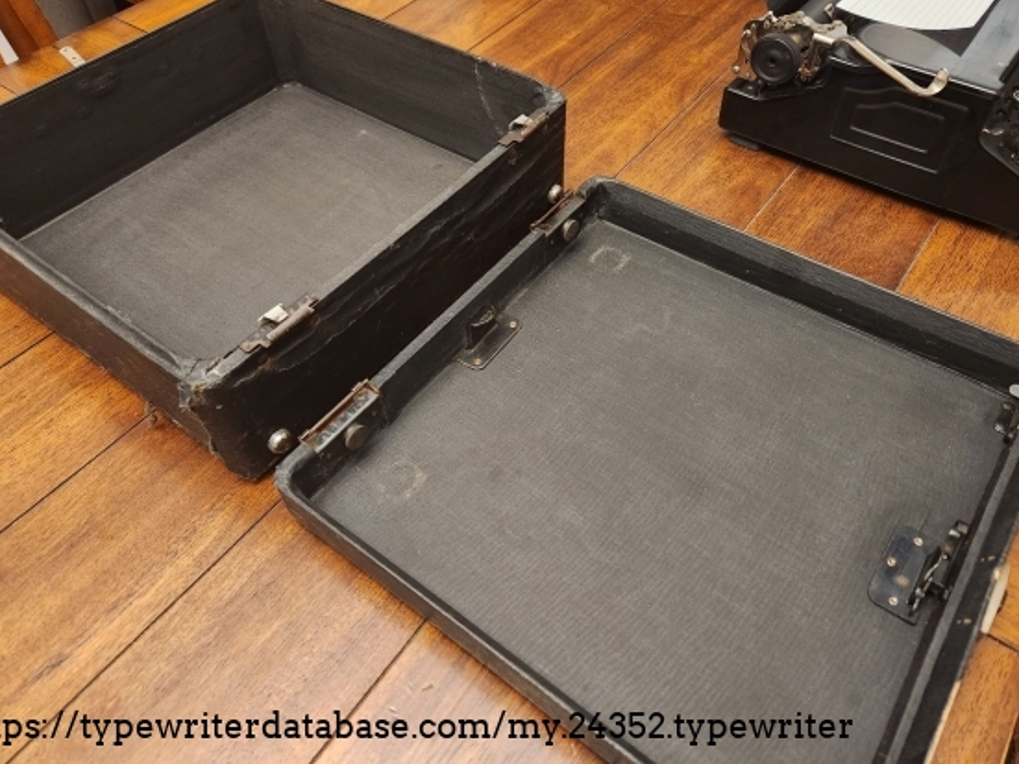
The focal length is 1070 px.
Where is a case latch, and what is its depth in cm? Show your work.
Location: (914, 570)
Edges: (883, 607), (958, 522)
Size in the image = sqrt((958 - 883)^2 + (607 - 522)^2) = 113 px
Actual size ≈ 5.9 cm
Depth = focal length * actual size / size in the image = 1070 * 5.9 / 113 = 55.9 cm
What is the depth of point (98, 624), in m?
0.558
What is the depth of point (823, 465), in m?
0.599
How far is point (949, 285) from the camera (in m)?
0.708
